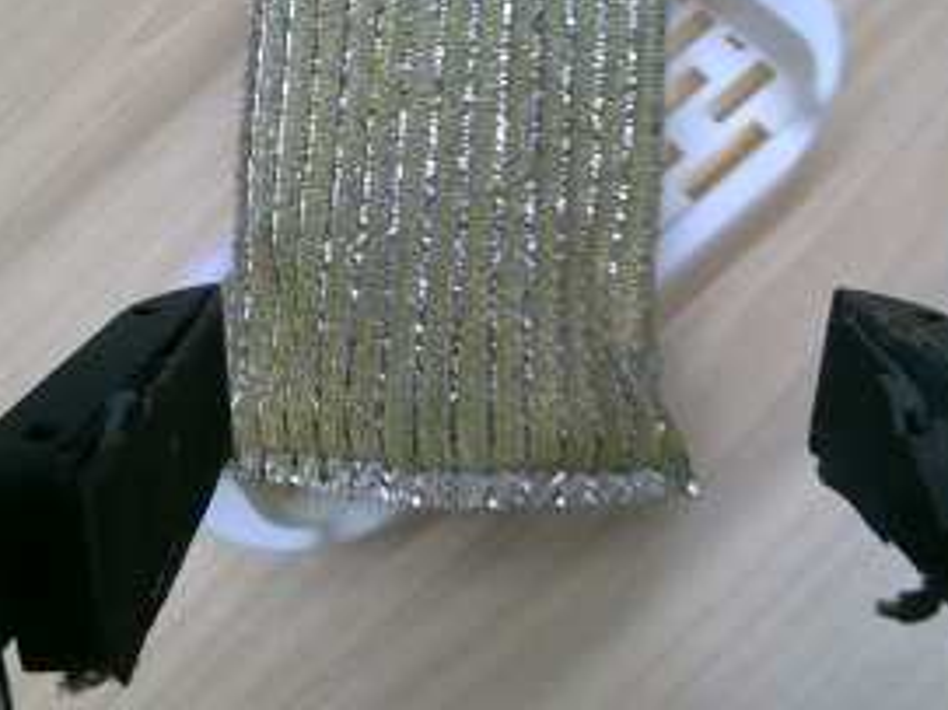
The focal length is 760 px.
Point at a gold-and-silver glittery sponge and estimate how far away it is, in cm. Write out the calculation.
Position in the image: (456, 187)
Opposite edges: (239, 188), (659, 188)
Apparent size = 659 - 239 = 420 px
Actual size: about 8.5 cm
Distance = focal length * actual size / apparent size = 760 * 8.5 / 420 = 15.4 cm
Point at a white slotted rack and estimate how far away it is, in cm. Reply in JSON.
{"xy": [764, 82], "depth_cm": 16.2}
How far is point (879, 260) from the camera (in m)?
0.16
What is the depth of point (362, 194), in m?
0.15
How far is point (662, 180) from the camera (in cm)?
15.0
